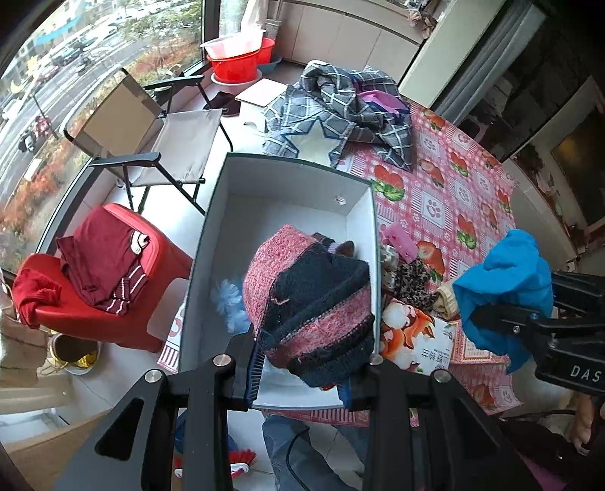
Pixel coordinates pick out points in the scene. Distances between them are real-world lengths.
dist the spot at (241,272) to the spot at (99,234)? Answer in a sentence.
The direct distance between the spot at (241,272) and the spot at (99,234) works out to 54.5 centimetres.
Quick one: depth of the spot at (188,93)? Answer in a sentence.
The spot at (188,93) is at a depth of 107.0 centimetres.
Give me the range from the camera to the spot at (278,426). Answer in a sentence.
The camera sees the spot at (278,426) at a depth of 54.5 centimetres.
Estimate the true distance between the spot at (267,187) and the spot at (188,93). Answer in a sentence.
The 3D distance between the spot at (267,187) and the spot at (188,93) comes to 134.6 centimetres.
Please report the distance between the lens and the spot at (241,272). Answer in a sentence.
The z-distance from the camera to the spot at (241,272) is 31.6 centimetres.
How much greater is the camera distance to the spot at (246,420) than to the spot at (133,162)? Answer in a sentence.
From the viewpoint, the spot at (246,420) is farther than the spot at (133,162) by approximately 19.4 centimetres.
How far off is the spot at (99,234) from whoever took this picture? Answer in a sentence.
From where the picture was taken, the spot at (99,234) is about 49.9 centimetres away.
camera to the spot at (267,187) distance pls
Answer in a sentence.
From where the picture was taken, the spot at (267,187) is about 33.3 centimetres away.
